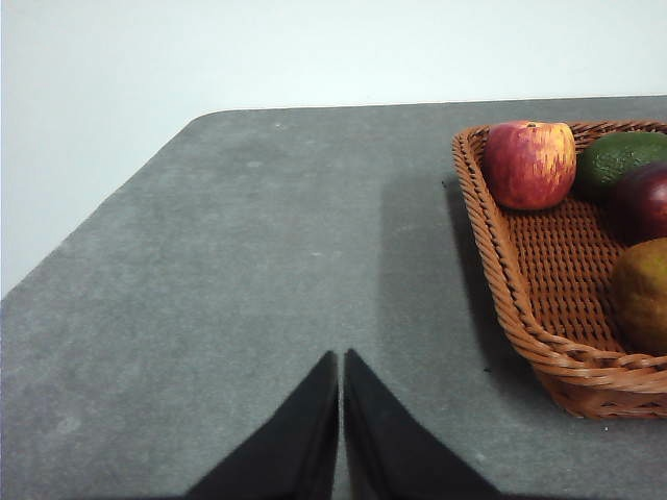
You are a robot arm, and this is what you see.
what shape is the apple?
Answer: It's roughly round.
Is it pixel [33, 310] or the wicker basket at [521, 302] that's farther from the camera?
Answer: pixel [33, 310]
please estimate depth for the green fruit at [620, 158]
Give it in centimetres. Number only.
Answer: 36.1
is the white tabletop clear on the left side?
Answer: it's clear, but the tabletop is grey, not white
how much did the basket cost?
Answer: can't tell from the photo
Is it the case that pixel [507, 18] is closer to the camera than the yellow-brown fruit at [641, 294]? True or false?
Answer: False.
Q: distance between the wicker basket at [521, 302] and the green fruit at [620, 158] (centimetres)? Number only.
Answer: 21.1
